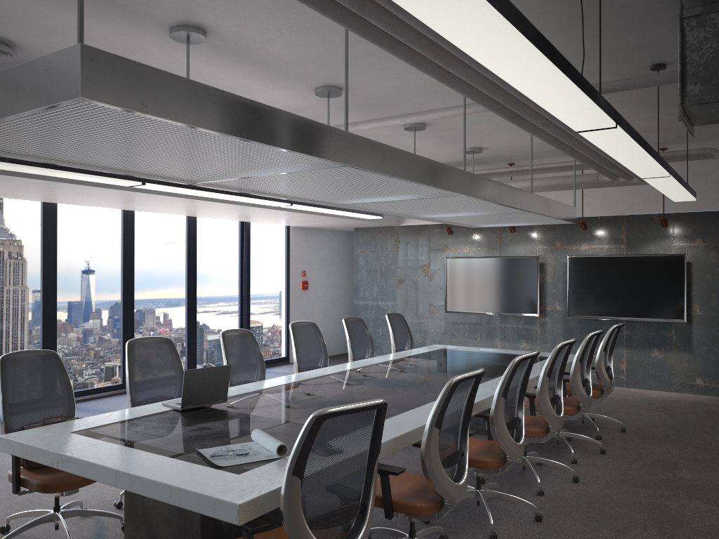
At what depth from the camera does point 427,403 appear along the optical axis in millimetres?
4474

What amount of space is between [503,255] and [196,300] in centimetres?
499

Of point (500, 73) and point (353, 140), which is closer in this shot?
point (500, 73)

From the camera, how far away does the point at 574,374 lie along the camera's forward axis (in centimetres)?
559

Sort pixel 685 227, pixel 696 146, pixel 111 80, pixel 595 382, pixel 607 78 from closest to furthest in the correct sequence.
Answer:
1. pixel 111 80
2. pixel 607 78
3. pixel 696 146
4. pixel 685 227
5. pixel 595 382

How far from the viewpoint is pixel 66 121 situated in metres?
2.60

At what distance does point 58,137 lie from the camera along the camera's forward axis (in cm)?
292

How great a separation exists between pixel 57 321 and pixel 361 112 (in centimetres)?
472

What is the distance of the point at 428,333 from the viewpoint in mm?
10937

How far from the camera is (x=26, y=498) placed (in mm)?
4632

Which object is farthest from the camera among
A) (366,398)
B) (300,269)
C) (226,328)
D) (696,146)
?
(300,269)

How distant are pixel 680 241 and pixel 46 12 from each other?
8164 millimetres

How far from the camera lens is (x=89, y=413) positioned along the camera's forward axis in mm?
7424

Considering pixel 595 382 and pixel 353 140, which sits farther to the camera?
pixel 595 382

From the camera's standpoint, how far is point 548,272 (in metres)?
9.78

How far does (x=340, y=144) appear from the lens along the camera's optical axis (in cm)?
349

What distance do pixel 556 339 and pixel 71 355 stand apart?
23.0 ft

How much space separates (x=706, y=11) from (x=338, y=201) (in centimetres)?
304

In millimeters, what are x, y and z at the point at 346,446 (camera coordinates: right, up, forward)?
(-55, -752, 2651)

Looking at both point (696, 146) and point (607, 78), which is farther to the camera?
point (696, 146)

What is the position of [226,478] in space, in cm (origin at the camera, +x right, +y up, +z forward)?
(-60, -95, 282)

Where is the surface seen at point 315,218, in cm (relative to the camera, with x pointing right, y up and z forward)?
(-69, 80, 983)

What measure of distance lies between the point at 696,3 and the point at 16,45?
4661 millimetres
